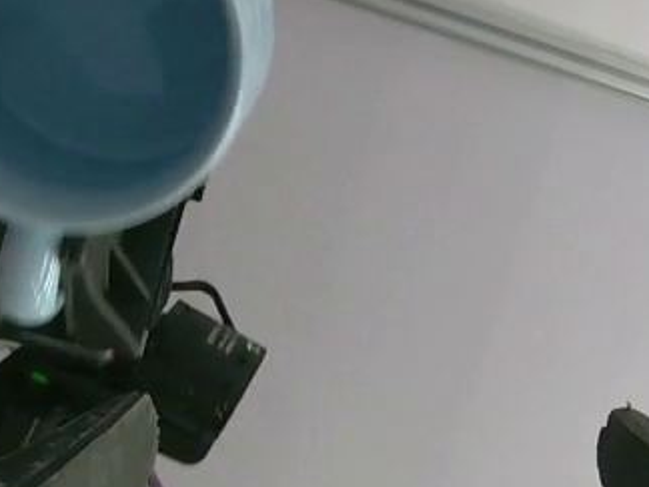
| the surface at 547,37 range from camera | 81.1 centimeters |
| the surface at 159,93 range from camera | 22.9 centimeters |
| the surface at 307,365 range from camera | 82.5 centimeters |
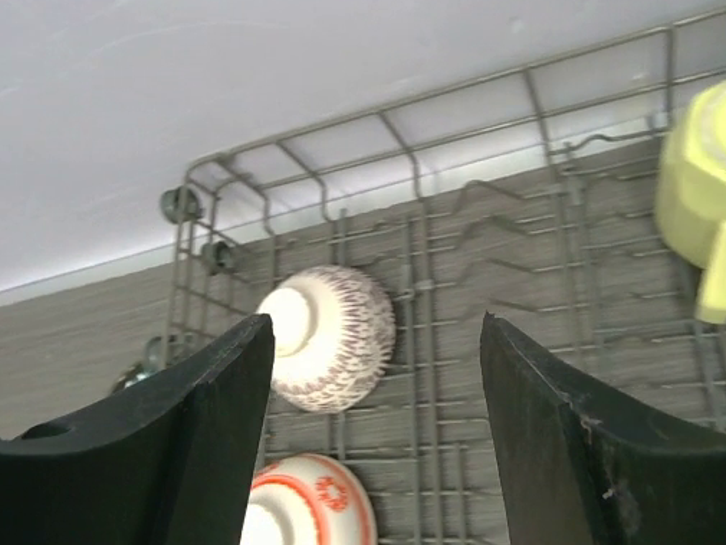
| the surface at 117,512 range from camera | 6.5 centimeters |
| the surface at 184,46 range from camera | 33.4 centimeters |
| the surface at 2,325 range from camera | 64.9 centimeters |
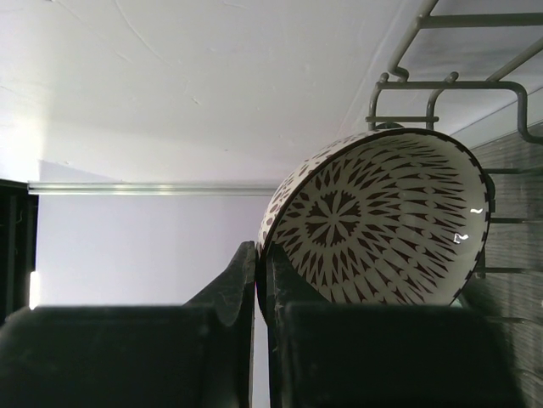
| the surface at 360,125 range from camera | 30.3 centimeters |
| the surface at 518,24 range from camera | 13.1 centimeters |
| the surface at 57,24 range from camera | 14.9 centimeters |
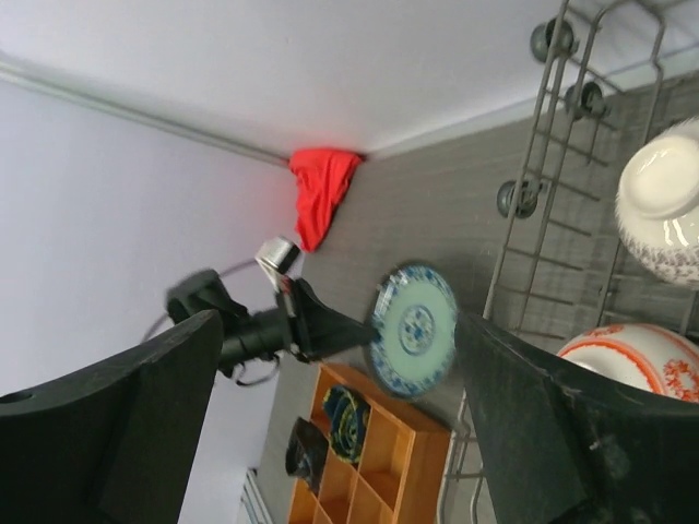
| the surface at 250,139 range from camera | 88.4 centimeters |
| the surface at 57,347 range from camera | 82.3 centimeters |
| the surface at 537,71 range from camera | 40.4 centimeters |
